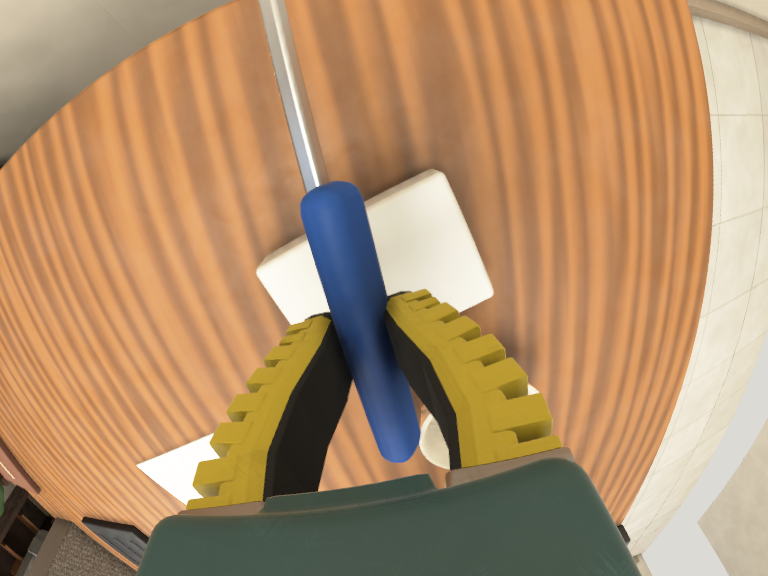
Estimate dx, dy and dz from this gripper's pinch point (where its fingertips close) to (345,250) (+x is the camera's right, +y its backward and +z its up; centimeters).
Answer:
(-0.6, 2.8, 3.2)

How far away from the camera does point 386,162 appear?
0.699 ft

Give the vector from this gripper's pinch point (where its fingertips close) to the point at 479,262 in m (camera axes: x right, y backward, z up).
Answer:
(0.066, -0.074, 0.036)

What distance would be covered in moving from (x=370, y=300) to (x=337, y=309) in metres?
0.012

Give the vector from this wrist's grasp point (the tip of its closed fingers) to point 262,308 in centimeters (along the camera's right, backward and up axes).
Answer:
(-8.4, -11.0, 0.5)

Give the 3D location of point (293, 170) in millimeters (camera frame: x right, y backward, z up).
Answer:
(-58, -211, 76)

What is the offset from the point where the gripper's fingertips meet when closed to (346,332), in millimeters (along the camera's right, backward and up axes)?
(-7, 16, 5)

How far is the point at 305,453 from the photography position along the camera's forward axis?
0.295 feet

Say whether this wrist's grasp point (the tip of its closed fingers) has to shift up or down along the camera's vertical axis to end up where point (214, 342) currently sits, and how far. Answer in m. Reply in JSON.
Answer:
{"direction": "down", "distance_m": 0.024}

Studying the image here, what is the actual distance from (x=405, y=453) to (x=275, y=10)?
185mm

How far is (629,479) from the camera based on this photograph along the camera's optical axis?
411 millimetres

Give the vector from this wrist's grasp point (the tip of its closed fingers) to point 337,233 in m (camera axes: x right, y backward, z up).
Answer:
(-0.008, 0.030, 0.038)

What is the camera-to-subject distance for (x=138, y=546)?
0.406m

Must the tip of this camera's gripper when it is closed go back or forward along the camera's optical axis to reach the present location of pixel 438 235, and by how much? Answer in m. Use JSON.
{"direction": "forward", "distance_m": 0.065}

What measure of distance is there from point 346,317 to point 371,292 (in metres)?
0.012

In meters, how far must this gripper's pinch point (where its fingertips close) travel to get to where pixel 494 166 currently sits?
0.152

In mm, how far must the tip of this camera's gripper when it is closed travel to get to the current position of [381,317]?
17

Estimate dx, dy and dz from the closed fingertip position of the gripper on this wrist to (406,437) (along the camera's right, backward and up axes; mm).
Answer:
(17, -7, -46)

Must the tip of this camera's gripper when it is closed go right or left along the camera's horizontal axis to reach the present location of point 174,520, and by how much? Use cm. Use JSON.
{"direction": "left", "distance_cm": 3.2}

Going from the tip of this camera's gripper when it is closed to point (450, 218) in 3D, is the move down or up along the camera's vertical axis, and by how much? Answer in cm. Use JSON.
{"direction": "up", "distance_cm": 6.1}
